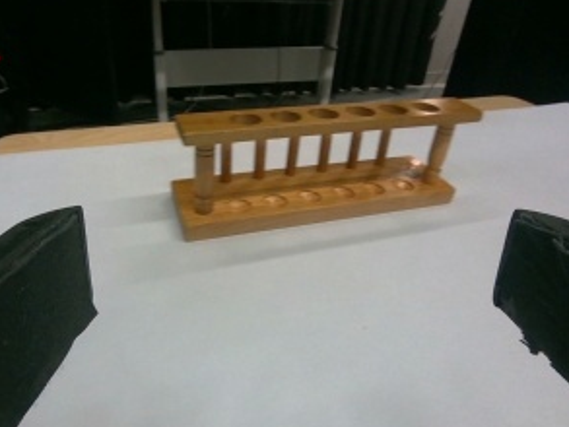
Hey, how wide's the wooden rack near (230,202)? A rough figure will do.
9 centimetres
Give me the range from the camera to the wooden rack near (230,202). A rough figure will do.
33 centimetres
